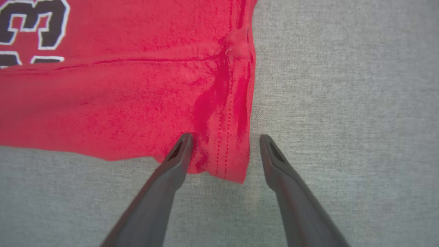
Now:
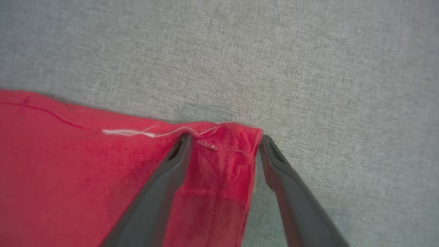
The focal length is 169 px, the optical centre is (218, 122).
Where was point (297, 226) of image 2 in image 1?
on the gripper
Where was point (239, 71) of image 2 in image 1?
out of view
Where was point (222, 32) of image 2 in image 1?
out of view
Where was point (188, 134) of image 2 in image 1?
moved
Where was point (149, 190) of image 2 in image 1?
on the gripper
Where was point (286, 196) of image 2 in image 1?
on the gripper
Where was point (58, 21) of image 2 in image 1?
out of view
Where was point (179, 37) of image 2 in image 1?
out of view
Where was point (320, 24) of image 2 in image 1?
out of view
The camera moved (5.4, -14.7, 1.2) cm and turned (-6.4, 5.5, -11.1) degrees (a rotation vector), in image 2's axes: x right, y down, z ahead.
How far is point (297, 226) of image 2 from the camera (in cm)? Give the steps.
In image 1: it moves with the camera, so can't triangulate
Depth ≈ 6.0 cm
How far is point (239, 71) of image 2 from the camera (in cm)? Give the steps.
In image 1: out of view, so can't triangulate
Depth ≈ 10.1 cm
